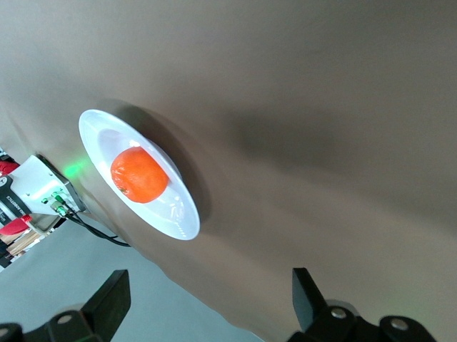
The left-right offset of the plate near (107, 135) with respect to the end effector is fifteen centimetres left.
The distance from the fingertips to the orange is twenty centimetres.
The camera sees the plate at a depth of thirty-seven centimetres.
